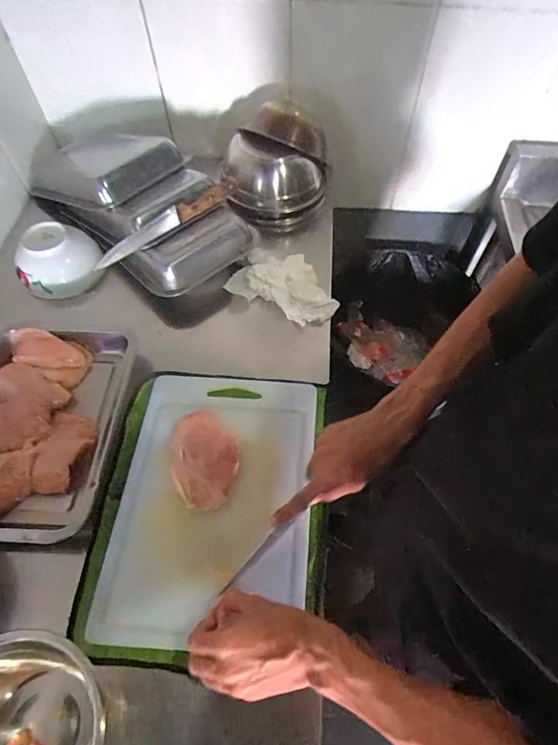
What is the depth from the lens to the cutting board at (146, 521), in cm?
54.8
